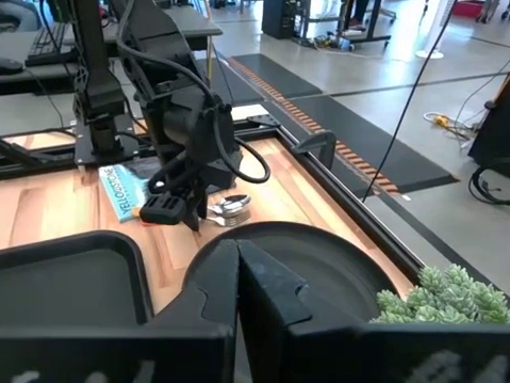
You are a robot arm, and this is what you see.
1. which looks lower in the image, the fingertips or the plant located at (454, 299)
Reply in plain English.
The plant located at (454, 299) is lower in the image.
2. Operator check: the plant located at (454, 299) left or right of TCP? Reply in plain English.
With the gripper as reference, the plant located at (454, 299) sits to the right.
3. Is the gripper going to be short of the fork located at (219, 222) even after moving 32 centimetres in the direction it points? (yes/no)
Yes
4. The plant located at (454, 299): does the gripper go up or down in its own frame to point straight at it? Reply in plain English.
For pointing at the plant located at (454, 299), the required vertical shift in the gripper's own frame is down.
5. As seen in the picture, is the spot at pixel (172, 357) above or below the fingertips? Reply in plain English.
The spot at pixel (172, 357) appears below the fingertips in the picture.
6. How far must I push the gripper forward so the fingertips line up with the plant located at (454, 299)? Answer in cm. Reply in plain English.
In the gripper's forward direction, the gap from the tips to the plant located at (454, 299) measures 12.9 centimetres.
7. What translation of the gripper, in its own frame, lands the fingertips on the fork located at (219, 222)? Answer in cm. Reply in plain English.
The fingertips will meet the fork located at (219, 222) after a gripper-frame move of 1.1 centimetres right, 18.0 centimetres down and 40.4 centimetres forward.
